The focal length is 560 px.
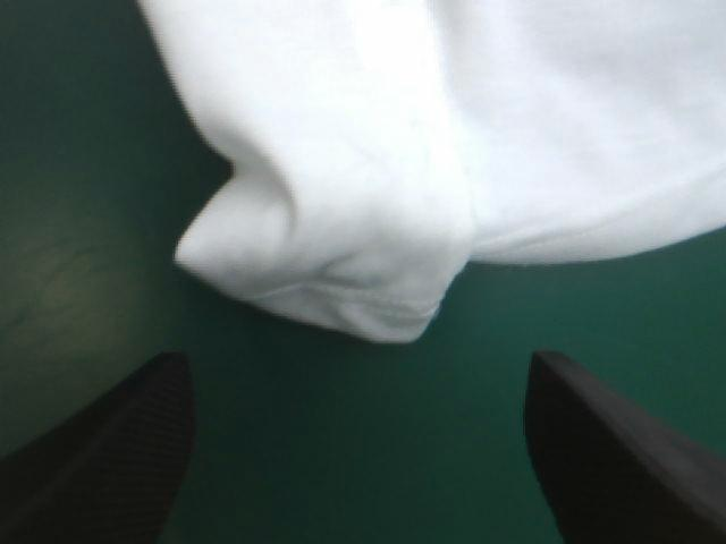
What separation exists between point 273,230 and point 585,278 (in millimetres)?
98

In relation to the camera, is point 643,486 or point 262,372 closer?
point 643,486

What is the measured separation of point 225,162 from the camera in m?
0.152

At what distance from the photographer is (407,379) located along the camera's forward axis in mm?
172

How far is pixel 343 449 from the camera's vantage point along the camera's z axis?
17.4 cm

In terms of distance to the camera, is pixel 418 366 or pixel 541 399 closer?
pixel 541 399

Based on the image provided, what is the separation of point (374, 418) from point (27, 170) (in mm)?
119

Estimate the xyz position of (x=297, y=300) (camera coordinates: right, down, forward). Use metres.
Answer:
(-0.017, 0.016, 0.156)

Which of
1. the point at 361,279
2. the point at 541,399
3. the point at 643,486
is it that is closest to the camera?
the point at 643,486

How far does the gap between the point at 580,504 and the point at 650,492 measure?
2.5 centimetres

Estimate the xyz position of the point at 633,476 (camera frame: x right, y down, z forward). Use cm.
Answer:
(3.8, 3.2, 7.9)

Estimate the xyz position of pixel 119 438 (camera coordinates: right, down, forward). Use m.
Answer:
(-0.037, 0.030, 0.087)

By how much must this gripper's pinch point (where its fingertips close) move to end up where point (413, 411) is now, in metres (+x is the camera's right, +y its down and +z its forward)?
(0.015, 0.021, 0.055)

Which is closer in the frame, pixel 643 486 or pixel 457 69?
pixel 643 486

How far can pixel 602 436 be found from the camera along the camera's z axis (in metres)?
0.088

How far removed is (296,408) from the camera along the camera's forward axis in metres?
0.169

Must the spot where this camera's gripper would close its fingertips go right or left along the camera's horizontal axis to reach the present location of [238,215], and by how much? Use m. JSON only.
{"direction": "left", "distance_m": 0.032}

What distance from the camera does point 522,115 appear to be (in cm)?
15.9

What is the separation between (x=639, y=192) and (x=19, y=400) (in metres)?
0.186

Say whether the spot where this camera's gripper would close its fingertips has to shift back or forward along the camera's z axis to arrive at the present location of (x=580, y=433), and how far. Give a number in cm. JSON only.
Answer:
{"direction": "back", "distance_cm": 2.5}

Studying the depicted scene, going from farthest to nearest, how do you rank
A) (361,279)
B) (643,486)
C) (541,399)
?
(361,279) > (541,399) > (643,486)

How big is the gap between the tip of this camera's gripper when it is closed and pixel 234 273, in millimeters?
47

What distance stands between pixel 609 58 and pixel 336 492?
152 millimetres

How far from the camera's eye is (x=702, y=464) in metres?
0.076

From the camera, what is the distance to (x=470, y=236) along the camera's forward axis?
15.9 cm

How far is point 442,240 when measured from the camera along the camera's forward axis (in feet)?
0.503

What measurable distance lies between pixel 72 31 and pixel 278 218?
0.069m
